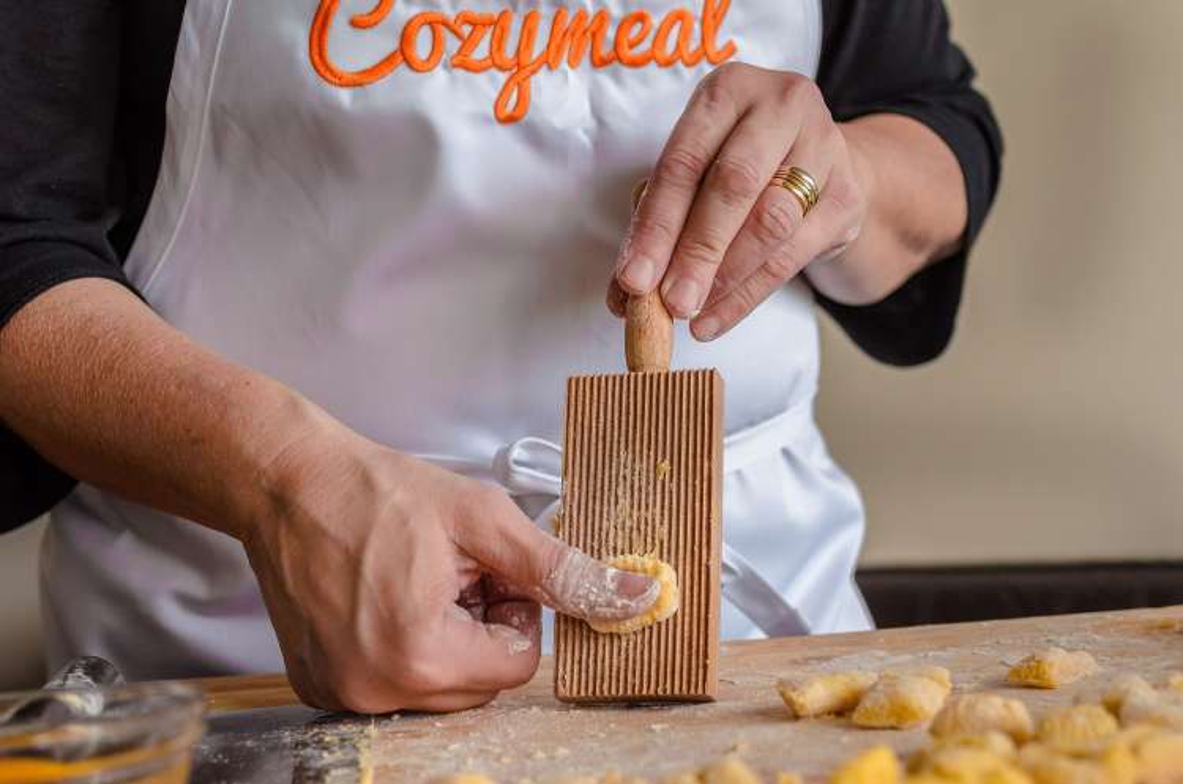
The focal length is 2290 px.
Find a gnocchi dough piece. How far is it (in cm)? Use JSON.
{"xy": [825, 693], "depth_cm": 83.4}
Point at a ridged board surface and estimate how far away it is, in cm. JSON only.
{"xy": [644, 513], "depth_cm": 87.2}
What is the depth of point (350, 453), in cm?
86.4
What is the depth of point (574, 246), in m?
1.02
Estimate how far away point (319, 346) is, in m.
1.02
